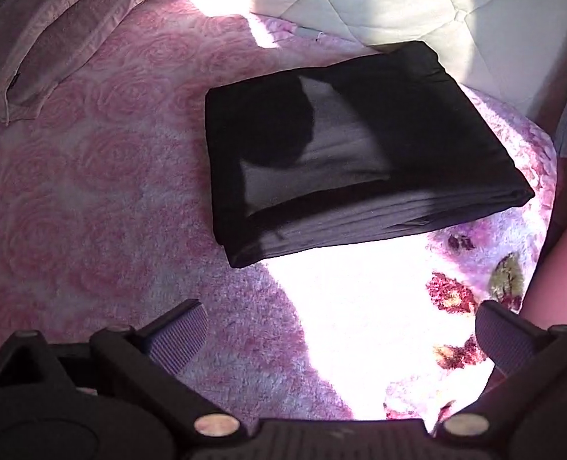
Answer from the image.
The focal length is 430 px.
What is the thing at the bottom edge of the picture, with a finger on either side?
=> Your black gripper
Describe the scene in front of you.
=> A neatly folded black cloth lies on a fluffy pink cover with a rose pattern. Bright sunlight falls across parts of the scene, and there is whitish quilted fabric at the top right and some mauve-grey fabric at the top left. My two gripper fingers are visible at the bottom.
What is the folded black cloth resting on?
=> The folded black cloth is on the pink rose-patterned cover.
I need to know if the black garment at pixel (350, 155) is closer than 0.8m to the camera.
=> yes
